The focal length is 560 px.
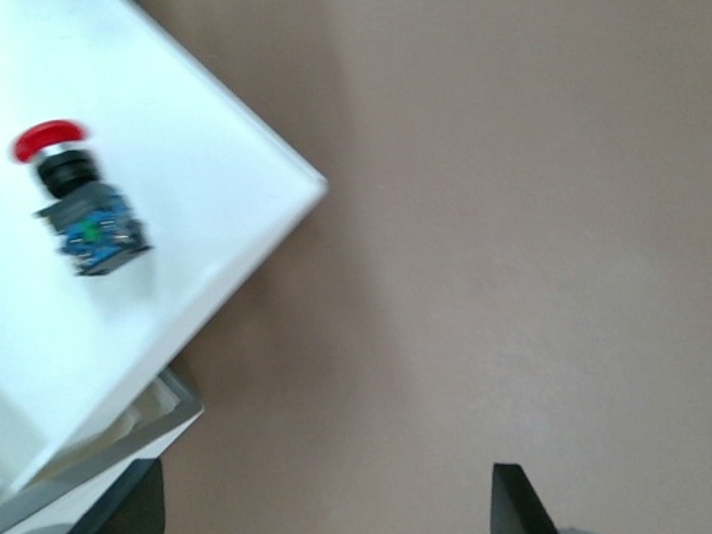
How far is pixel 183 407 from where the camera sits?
421 millimetres

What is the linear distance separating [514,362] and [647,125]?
0.680ft

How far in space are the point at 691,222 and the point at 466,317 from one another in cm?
18.3

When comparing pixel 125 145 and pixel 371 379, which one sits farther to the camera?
pixel 371 379

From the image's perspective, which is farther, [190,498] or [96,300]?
[190,498]

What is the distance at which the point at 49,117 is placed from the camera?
31.7cm

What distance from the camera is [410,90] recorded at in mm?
439

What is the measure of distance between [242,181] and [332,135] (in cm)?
15.8

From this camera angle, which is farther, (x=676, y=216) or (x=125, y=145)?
(x=676, y=216)

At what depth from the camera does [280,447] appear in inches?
17.39

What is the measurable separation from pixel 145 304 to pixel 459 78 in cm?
28.7

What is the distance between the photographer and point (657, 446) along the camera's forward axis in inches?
16.22

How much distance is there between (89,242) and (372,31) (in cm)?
27.9

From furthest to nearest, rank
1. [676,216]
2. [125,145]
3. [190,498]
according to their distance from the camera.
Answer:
[190,498] → [676,216] → [125,145]

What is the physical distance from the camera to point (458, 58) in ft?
1.430

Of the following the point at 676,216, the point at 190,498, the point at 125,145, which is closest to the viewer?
the point at 125,145

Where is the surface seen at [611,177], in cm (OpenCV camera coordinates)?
(19.5, -6.8, 42.1)

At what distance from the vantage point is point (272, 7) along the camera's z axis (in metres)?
0.452

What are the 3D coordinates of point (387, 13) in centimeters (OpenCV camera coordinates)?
(2.5, -20.0, 44.2)

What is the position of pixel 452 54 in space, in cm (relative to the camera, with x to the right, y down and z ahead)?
(7.5, -16.6, 43.6)

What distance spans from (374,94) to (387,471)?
0.295m

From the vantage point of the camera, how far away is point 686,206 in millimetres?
415

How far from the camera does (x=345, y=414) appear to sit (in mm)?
437
